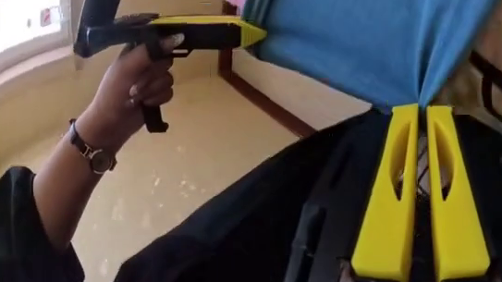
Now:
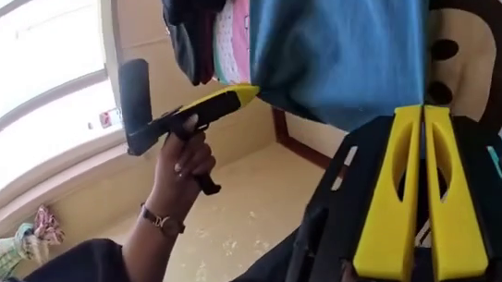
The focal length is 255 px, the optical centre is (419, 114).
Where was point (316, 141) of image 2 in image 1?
[264, 83]
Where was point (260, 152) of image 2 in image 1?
[198, 81]
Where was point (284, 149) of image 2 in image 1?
[226, 85]
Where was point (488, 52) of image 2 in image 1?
out of view
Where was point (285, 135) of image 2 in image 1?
[228, 69]
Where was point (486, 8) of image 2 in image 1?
out of view
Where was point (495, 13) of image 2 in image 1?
out of view
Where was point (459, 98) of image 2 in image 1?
out of view
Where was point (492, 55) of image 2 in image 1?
out of view
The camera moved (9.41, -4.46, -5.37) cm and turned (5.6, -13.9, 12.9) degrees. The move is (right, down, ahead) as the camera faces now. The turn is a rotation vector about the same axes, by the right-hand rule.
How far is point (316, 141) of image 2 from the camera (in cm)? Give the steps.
In image 1: (264, 83)
Lens distortion: too large to triangulate
Depth ≈ 152.8 cm
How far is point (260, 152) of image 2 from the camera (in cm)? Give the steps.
In image 1: (198, 81)
Lens distortion: too large to triangulate
Depth ≈ 157.4 cm
